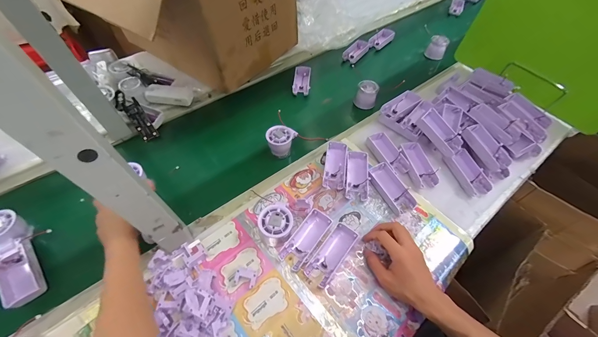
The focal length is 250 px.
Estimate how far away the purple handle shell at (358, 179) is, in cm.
52.9
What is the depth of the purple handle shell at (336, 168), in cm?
54.3
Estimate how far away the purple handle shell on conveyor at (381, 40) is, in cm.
87.7
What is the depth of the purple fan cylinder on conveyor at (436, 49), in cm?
81.1
